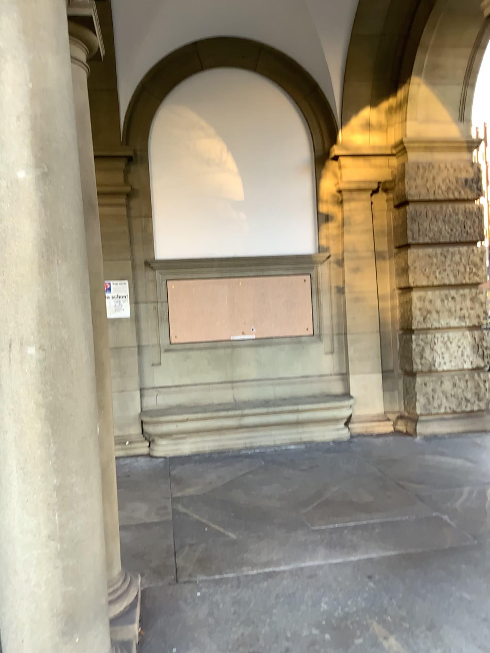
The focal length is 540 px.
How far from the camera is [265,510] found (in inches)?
163

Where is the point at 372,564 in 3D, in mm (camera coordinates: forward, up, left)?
(3250, -1471, -774)

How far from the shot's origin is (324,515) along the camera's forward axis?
3.98 meters

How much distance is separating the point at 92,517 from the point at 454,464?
12.6 feet

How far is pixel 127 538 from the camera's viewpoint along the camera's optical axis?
12.3ft

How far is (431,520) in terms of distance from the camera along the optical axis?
3.81 m

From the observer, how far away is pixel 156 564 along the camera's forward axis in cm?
337

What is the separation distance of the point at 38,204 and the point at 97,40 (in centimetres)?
137

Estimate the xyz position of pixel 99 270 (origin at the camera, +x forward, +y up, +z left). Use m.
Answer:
(2.81, 0.26, 0.75)

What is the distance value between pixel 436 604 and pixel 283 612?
79 cm

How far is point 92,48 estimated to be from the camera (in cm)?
286

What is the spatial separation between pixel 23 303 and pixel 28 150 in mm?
562

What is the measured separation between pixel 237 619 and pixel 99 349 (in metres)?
1.55

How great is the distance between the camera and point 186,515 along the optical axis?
4.12 m

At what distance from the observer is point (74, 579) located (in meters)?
2.04

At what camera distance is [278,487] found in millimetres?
4621

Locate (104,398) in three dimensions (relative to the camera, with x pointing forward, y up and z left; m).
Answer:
(2.74, -0.40, 0.71)

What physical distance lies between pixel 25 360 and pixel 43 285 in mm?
282
